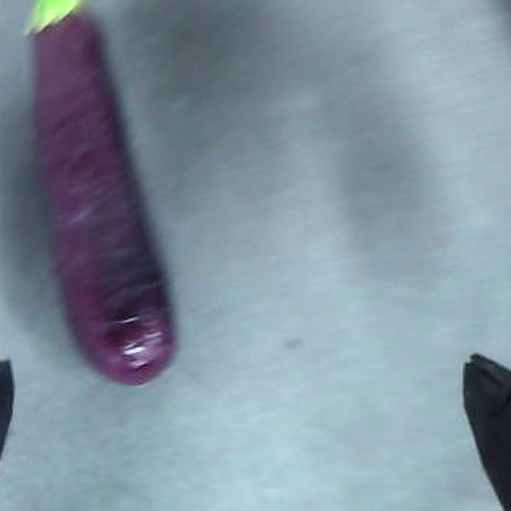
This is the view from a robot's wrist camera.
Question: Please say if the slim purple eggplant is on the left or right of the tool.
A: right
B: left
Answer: B

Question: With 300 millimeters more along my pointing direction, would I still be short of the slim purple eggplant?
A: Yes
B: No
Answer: B

